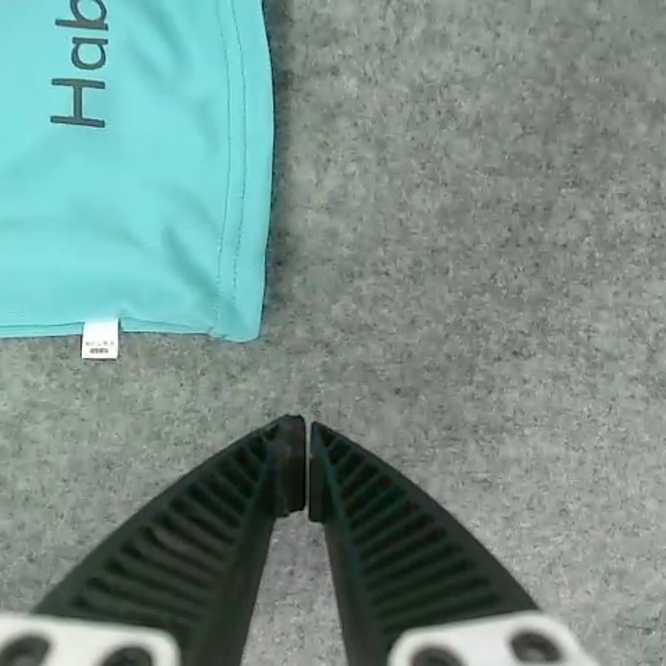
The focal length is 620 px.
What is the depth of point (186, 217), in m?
0.246
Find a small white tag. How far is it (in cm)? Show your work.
Location: (101, 339)
Endpoints: (99, 319), (99, 358)
Apparent size = 358 - 319 = 39 px
Actual size ≈ 1.6 cm
Distance = focal length · actual size / apparent size = 620 · 1.6 / 39 = 25.4 cm
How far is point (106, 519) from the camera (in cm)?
27.1
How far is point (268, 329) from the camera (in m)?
0.267
